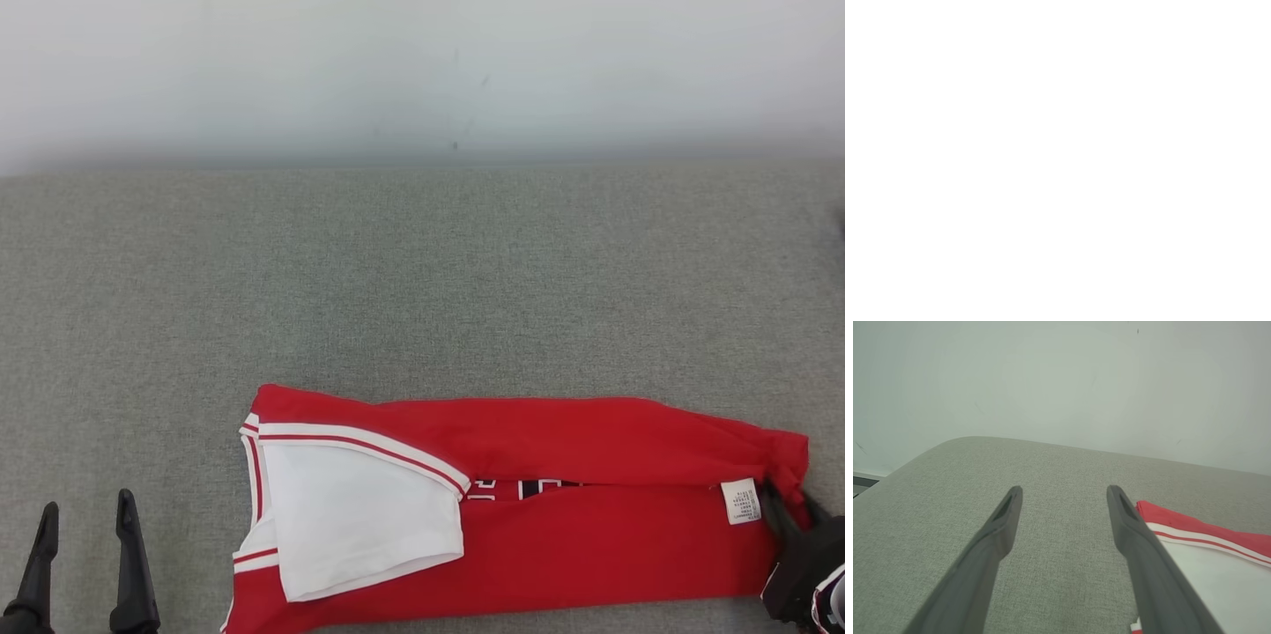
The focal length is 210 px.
Estimate the camera's range to the spot at (1181, 352). In metres, please.
Answer:
I'd say 0.503 m.
Need the farther of the spot at (1128, 522) and the garment at (1241, 538) from the camera.
Answer:
The garment at (1241, 538), I'd say.
Distance from camera to the spot at (1001, 466): does it exceed 0.2 m? (Y/N)
Answer:
Y.
Please report the distance between the lens and the spot at (1255, 497). In metres, please.
Answer:
Maybe 0.334 m.
